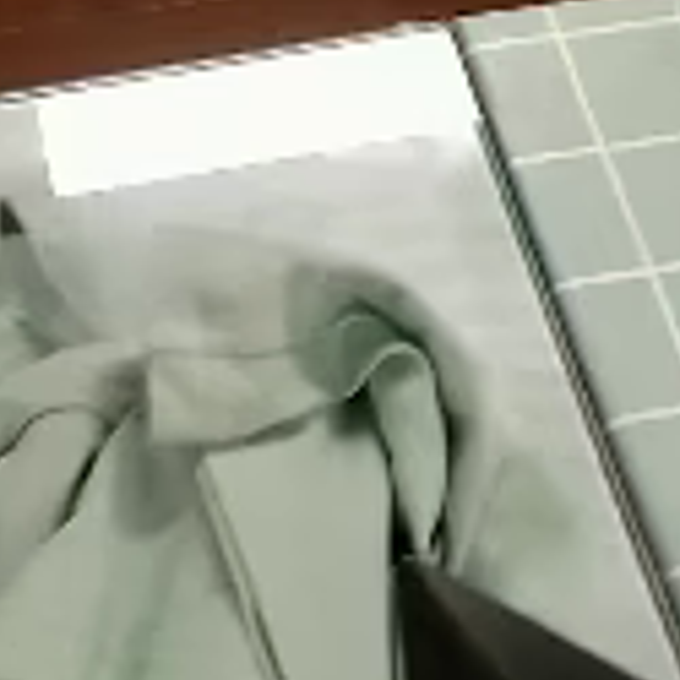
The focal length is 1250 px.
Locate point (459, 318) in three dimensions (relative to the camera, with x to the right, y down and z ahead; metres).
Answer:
(0.040, -0.007, 0.430)

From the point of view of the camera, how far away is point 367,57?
47.6 cm

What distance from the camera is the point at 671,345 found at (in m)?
0.439

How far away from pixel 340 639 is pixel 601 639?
0.079 meters

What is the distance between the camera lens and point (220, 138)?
1.469 feet

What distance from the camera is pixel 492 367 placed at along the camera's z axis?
1.390 feet

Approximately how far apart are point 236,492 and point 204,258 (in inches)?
3.33

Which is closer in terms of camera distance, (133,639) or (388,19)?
(133,639)

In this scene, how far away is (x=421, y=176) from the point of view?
45.2 cm

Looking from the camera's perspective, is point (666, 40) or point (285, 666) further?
point (666, 40)

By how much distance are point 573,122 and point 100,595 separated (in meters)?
0.246

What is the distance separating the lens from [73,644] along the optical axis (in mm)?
357

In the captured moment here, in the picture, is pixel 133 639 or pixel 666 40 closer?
pixel 133 639

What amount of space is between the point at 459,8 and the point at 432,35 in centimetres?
1.8

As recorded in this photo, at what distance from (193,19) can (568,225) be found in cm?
15.8

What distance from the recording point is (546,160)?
1.526 ft

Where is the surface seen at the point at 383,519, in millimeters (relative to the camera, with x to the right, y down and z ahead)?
(13, 56, 395)

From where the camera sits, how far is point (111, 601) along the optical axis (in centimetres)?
36.6

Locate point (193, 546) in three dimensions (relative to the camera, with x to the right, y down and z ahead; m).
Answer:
(-0.045, 0.064, 0.380)

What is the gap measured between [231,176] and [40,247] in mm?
72

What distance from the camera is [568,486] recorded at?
1.343 feet
